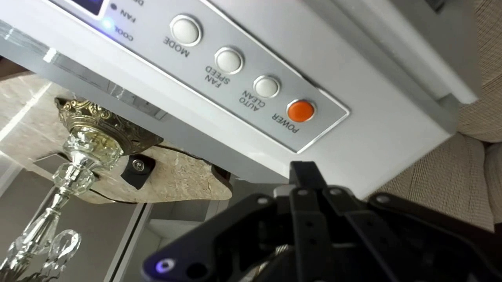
1. Before I pick it up, is the orange-red power button at [300, 109] wider than 4 centimetres?
No
2. I want to know how far the orange-red power button at [300, 109] is from the small blue light at [107, 22]. A rough figure will do.
12 centimetres
3. closest to cam between the orange-red power button at [300, 109] and the small blue light at [107, 22]?
The small blue light
